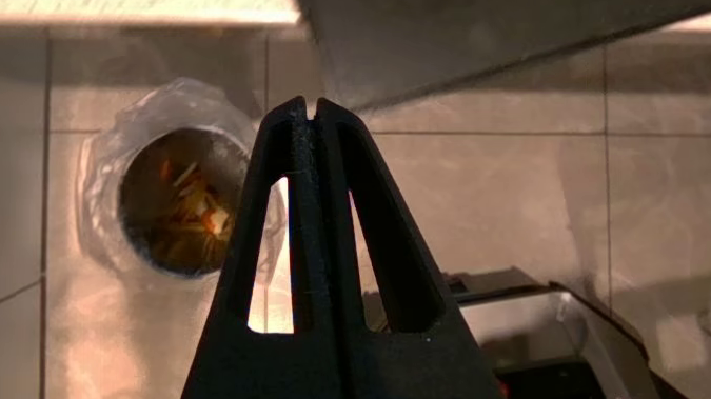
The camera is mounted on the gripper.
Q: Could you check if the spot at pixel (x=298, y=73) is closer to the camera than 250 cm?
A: Yep.
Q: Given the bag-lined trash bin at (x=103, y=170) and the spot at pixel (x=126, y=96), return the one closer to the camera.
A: The bag-lined trash bin at (x=103, y=170).
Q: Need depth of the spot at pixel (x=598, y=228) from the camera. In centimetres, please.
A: 126.1 cm.
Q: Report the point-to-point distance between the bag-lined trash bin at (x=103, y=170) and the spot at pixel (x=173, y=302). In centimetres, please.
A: 39.2 cm.
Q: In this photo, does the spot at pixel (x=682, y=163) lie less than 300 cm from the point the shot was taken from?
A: Yep.
